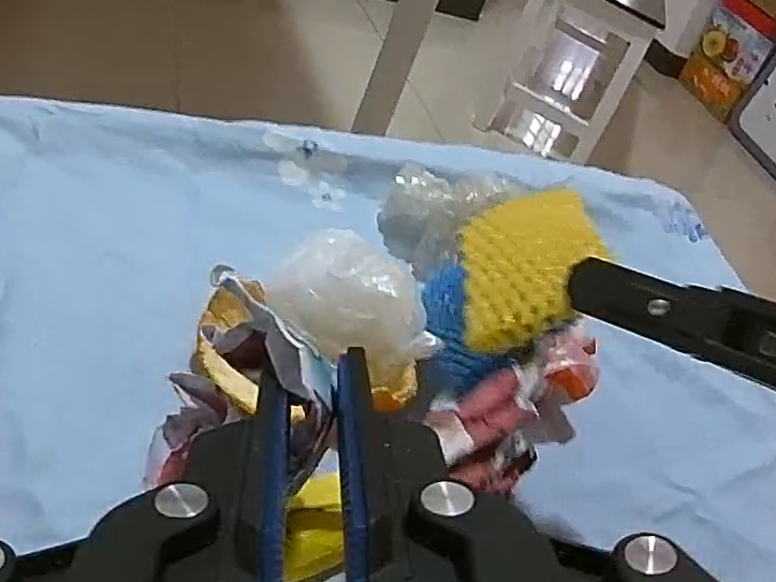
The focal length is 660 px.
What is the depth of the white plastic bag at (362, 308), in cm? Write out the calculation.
True size: about 6.5 cm
Endpoints: (298, 248), (417, 360)
Size in the image = sqrt((417 - 298)^2 + (360 - 248)^2) = 163 px
Depth = focal length * true size / size in the image = 660 * 6.5 / 163 = 26.3 cm
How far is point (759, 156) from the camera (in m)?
2.195
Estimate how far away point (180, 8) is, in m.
1.663
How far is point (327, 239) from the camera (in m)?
0.261
